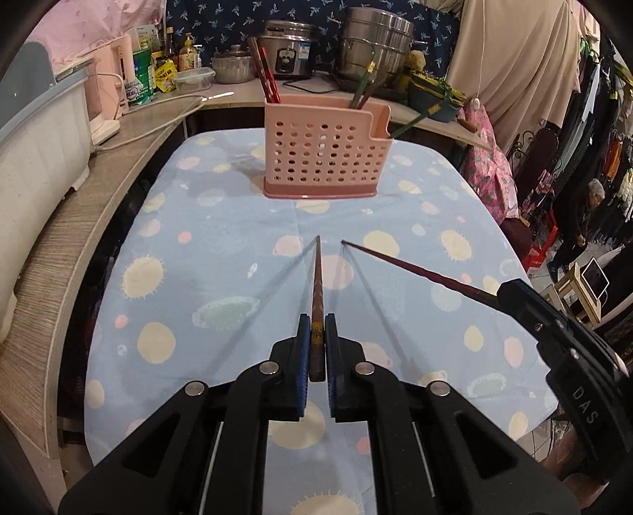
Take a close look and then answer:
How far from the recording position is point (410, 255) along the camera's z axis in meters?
0.32

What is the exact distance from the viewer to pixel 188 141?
458mm

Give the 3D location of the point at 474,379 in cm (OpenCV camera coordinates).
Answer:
(18.6, 14.5, 21.7)

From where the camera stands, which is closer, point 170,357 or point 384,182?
point 170,357

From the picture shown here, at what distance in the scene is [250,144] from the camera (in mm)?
458

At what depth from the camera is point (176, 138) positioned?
0.52 m

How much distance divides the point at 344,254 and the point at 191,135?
0.69 m

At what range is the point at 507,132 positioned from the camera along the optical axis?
950 mm

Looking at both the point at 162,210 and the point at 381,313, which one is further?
the point at 162,210

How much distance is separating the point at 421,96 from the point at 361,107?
2.103ft

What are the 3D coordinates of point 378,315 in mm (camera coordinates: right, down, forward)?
(69, 65, 261)

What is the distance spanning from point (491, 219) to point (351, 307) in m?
0.39

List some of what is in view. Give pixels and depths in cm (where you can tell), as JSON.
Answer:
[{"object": "curved counter", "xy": [79, 221]}, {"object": "pink perforated utensil basket", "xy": [323, 159], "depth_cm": 31.8}, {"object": "person", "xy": [586, 221]}, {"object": "brown chopstick", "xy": [316, 272]}, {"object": "white box", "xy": [35, 150]}, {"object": "blue planet-print tablecloth", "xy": [221, 237], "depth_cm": 29.7}]

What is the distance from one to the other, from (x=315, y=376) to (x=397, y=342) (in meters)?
0.17

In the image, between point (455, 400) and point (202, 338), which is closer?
point (455, 400)

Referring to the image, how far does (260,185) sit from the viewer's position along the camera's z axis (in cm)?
37.2

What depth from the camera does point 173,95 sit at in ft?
1.92

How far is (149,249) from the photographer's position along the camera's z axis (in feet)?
0.88
